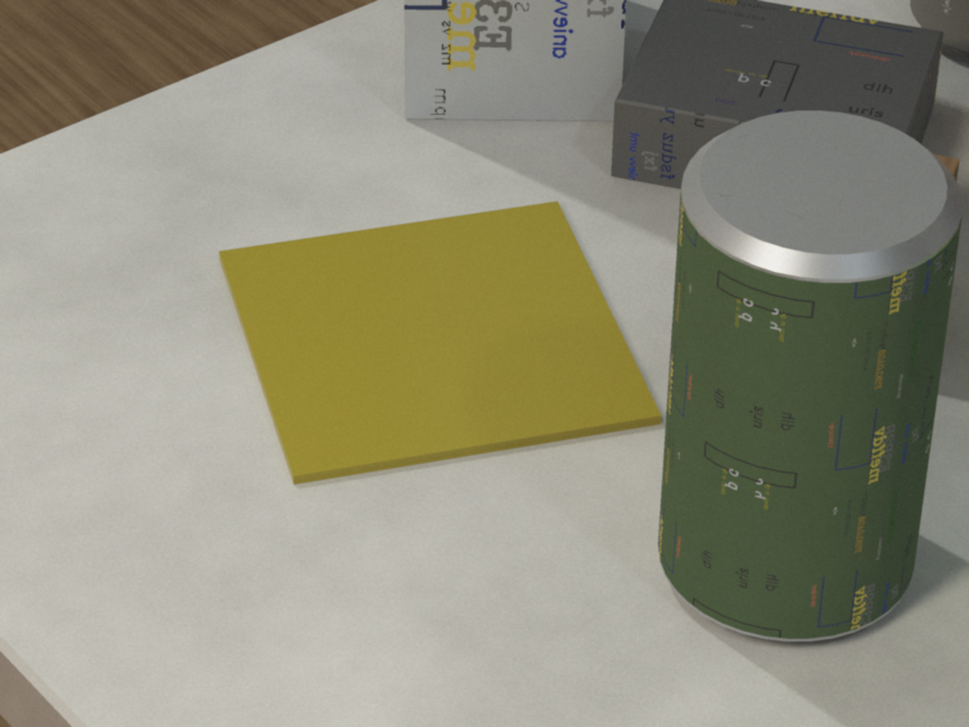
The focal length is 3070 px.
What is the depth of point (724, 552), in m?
0.76
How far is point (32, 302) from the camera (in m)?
0.88
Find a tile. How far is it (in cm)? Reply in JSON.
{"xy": [433, 342], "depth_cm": 86.0}
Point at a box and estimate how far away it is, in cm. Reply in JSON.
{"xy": [762, 73], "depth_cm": 92.2}
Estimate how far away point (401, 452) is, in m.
0.82
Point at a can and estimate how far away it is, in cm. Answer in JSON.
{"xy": [804, 371], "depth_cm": 71.2}
